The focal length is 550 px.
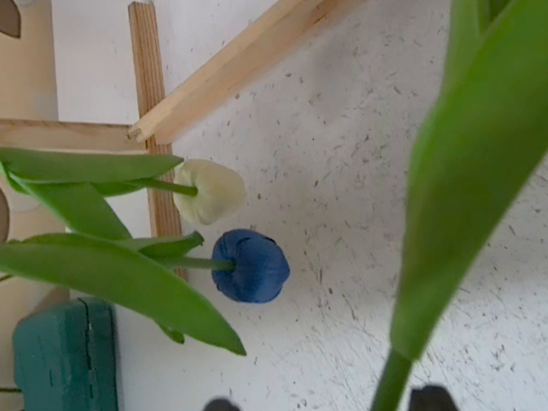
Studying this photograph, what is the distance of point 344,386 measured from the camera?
1.186 feet

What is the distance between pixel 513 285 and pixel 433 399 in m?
0.195

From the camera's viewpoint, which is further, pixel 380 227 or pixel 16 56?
pixel 16 56

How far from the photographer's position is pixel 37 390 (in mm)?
666

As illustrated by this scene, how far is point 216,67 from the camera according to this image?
384 millimetres

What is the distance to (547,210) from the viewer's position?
0.819 ft

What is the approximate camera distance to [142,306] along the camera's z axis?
0.747ft

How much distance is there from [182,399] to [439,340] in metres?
0.290

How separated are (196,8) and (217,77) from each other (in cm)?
12.3

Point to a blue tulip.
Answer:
(253, 267)

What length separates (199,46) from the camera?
1.587 feet

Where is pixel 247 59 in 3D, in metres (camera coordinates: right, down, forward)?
(-0.017, -0.098, 0.379)

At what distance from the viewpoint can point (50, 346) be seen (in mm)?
624

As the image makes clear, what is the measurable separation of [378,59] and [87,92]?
0.475 metres

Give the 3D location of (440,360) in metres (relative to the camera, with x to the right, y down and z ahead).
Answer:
(0.091, 0.075, 0.302)

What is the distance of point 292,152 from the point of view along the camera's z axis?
389 mm

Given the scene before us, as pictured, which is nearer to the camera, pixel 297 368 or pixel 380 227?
pixel 380 227

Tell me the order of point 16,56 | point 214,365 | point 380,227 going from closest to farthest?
point 380,227 < point 214,365 < point 16,56
